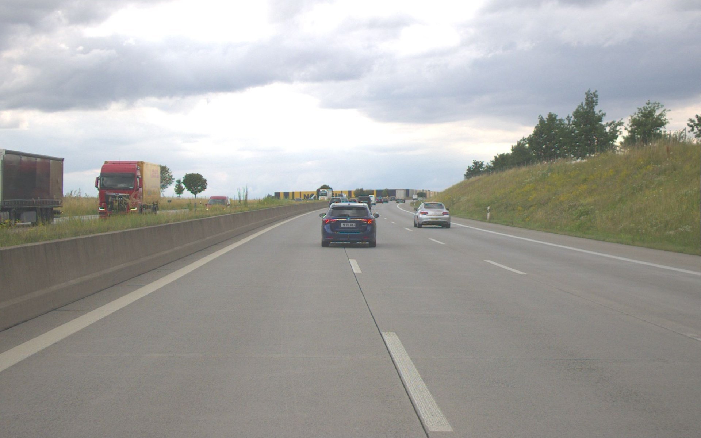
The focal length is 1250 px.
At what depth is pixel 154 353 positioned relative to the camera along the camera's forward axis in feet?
40.2

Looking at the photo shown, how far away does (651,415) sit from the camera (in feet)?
29.4

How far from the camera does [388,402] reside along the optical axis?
9.54m

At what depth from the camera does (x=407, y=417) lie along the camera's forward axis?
29.3 ft

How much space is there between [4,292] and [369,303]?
6.03m

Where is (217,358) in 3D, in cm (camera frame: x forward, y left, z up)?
(1203, 125, -137)

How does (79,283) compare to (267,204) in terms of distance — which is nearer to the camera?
(79,283)

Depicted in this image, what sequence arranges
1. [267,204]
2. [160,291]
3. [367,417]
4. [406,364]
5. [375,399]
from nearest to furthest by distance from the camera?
[367,417]
[375,399]
[406,364]
[160,291]
[267,204]

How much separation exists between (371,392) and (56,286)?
26.5 ft

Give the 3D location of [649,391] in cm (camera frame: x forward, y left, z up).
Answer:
(1025, -247, -144)

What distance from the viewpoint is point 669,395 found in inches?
391

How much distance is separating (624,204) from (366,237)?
3630cm

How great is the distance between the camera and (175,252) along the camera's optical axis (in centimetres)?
2901

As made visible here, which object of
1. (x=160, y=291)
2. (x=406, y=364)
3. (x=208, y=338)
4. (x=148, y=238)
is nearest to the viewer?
(x=406, y=364)

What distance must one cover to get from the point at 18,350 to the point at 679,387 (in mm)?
6353

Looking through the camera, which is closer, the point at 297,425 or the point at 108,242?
the point at 297,425

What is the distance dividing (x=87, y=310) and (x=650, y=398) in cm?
906

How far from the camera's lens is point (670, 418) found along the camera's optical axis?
29.3 ft

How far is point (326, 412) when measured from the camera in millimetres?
9005

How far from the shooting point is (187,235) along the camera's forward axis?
3210cm

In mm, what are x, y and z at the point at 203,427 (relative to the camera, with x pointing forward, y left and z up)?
(8324, 962, -1411)

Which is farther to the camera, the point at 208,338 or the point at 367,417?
the point at 208,338

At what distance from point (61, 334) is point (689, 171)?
6086cm
